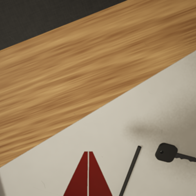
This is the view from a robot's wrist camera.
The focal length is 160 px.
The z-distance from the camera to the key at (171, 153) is 193 millimeters.
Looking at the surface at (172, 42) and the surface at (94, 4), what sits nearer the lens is the surface at (172, 42).
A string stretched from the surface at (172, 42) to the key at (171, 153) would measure 126 millimeters.
